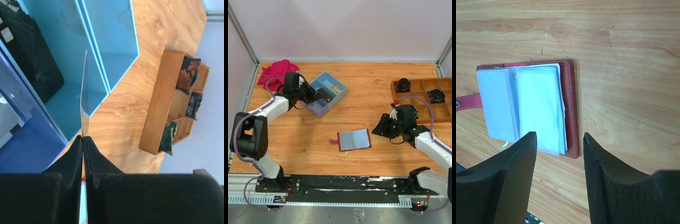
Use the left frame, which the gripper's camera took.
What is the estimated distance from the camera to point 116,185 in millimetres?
33

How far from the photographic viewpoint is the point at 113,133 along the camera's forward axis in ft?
1.361

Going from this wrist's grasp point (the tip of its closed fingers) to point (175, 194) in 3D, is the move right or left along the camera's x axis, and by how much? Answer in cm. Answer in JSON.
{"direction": "right", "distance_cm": 3.1}

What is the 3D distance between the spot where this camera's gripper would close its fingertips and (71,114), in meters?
0.073

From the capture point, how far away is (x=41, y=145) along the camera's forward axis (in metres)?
0.195

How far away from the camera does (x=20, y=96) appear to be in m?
0.155

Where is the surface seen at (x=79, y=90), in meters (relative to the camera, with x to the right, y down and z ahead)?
(-0.039, -0.026, 0.238)

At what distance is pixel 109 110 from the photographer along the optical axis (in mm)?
377

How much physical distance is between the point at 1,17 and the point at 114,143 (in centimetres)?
32.3

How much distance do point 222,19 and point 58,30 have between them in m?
0.757

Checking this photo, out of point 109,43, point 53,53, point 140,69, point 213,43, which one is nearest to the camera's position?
point 53,53

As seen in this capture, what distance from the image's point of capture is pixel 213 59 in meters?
0.783

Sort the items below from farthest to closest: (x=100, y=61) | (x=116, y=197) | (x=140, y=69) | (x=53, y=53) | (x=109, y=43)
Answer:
(x=140, y=69) → (x=109, y=43) → (x=53, y=53) → (x=100, y=61) → (x=116, y=197)

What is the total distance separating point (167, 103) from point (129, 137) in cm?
12.7

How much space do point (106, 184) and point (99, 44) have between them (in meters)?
0.261

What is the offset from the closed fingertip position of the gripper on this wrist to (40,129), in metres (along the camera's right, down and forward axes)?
(-0.052, -0.002, 0.046)

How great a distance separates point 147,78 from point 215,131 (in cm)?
44.2

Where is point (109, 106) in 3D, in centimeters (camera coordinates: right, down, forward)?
(-0.7, -1.0, 37.3)

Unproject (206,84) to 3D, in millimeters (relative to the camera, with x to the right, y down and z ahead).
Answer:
(346, -101, 794)

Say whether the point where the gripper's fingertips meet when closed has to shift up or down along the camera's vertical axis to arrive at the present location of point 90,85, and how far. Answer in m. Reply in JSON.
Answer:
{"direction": "up", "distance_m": 0.049}

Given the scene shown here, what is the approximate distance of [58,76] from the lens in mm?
238

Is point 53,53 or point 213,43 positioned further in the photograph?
point 213,43

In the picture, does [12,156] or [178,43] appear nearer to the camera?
[12,156]

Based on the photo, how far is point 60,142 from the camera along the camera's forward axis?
0.182 meters

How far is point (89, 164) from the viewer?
0.089 meters

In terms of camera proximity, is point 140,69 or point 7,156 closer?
point 7,156

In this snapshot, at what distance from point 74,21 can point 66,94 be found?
0.305ft
